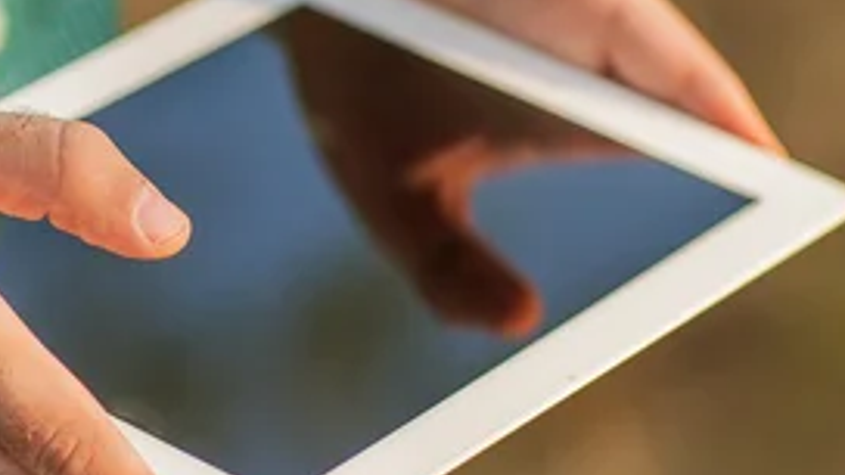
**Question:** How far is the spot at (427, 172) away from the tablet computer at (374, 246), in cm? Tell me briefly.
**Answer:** Just about 3.1 centimetres.

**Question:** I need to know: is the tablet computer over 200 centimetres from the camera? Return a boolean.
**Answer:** false

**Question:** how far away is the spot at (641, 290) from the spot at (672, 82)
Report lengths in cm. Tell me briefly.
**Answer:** I'd say 9.3 centimetres.

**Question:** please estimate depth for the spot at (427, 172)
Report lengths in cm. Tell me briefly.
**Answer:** Looks like 103.2 centimetres.

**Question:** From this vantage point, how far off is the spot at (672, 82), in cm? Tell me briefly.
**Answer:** Roughly 104.7 centimetres.

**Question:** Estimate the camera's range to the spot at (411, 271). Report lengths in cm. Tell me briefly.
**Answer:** 100.2 centimetres or so.

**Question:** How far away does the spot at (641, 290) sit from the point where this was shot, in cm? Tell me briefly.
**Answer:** It's roughly 97.3 centimetres from the lens.

